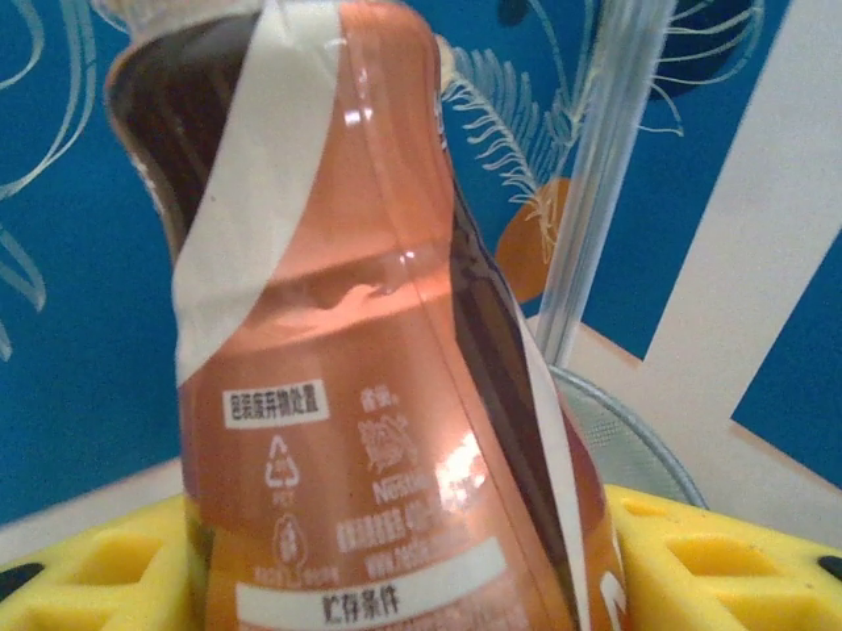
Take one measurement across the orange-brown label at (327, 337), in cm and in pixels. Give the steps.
Real span ~ 4.4 cm
Opposite edges: (176, 366), (516, 302)
Span in the image = sqrt((516 - 176)**2 + (366 - 302)**2) = 346 px
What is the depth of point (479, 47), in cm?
42.5
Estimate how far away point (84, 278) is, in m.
0.33
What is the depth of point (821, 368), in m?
0.47
